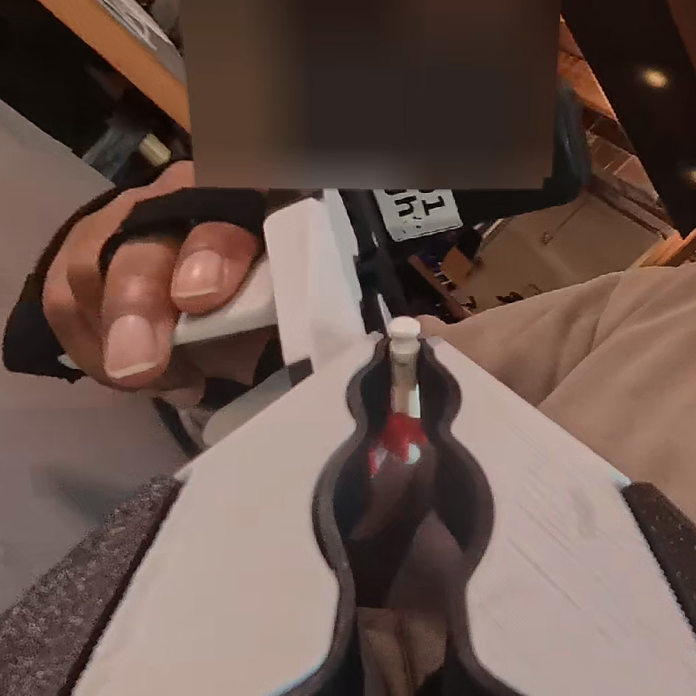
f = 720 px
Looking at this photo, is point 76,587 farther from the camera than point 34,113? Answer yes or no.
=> no
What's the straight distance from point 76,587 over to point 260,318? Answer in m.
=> 0.102
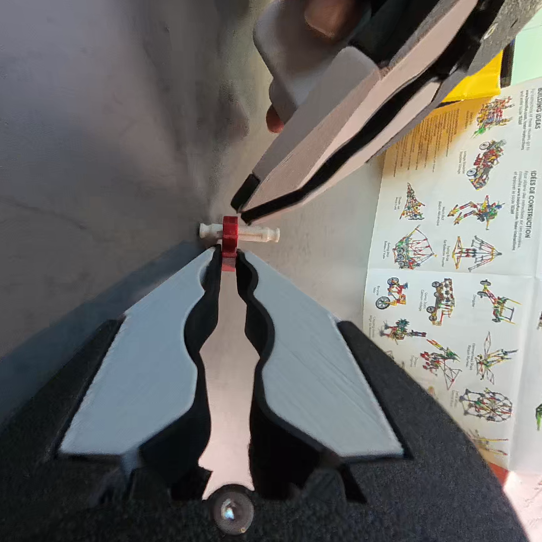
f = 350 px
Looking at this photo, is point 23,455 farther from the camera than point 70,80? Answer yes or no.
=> no
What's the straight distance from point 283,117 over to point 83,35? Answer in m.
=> 0.093
